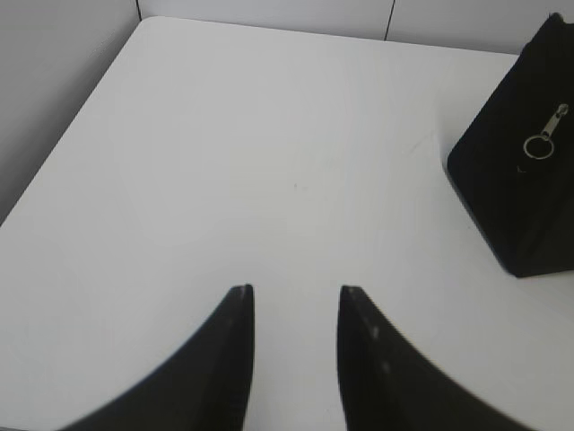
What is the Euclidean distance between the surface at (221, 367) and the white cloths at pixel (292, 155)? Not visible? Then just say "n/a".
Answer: n/a
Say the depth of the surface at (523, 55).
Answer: Roughly 15.0 in from the viewpoint.
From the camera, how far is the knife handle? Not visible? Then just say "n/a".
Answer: n/a
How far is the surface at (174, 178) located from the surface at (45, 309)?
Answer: About 6.8 in apart.
